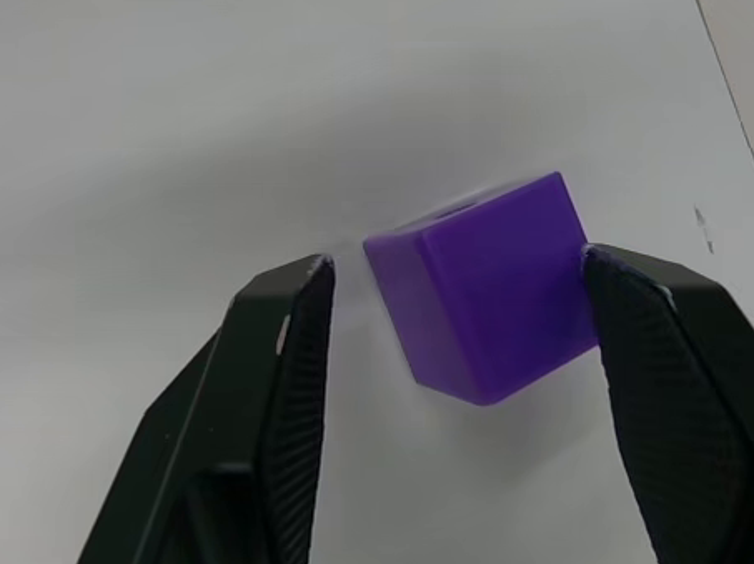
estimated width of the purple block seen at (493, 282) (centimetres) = 3.5
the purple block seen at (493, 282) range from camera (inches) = 3.9
